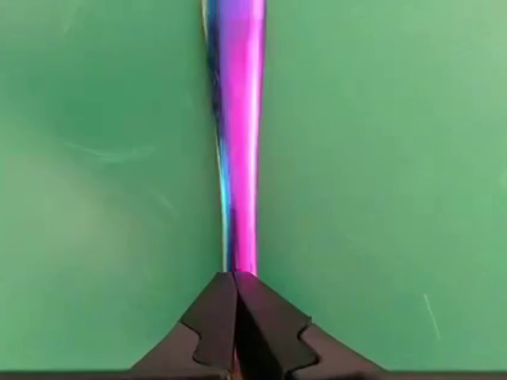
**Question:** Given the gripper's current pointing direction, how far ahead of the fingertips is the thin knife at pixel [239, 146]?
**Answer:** Close to 16 millimetres.

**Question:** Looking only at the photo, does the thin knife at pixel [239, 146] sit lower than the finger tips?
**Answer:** No.

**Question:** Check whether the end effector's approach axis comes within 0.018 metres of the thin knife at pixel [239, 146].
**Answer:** no

